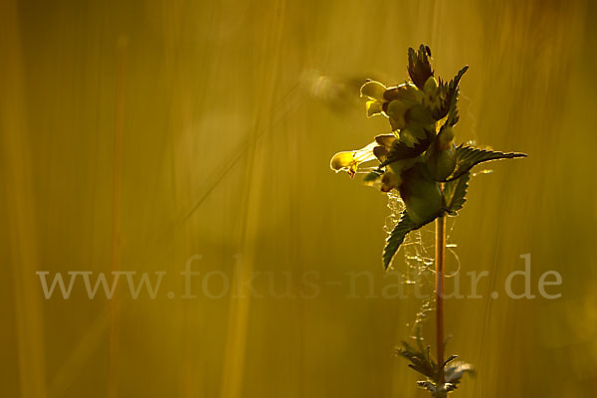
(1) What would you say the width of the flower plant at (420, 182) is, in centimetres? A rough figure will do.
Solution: 5cm
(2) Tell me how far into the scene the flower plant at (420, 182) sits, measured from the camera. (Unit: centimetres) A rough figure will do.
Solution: 24cm
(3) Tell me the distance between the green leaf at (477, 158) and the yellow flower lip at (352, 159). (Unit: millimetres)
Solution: 38mm
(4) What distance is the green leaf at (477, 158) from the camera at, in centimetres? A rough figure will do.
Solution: 24cm
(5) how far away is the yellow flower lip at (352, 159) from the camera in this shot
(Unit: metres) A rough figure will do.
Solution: 0.26m
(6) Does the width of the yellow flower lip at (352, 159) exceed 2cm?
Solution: no
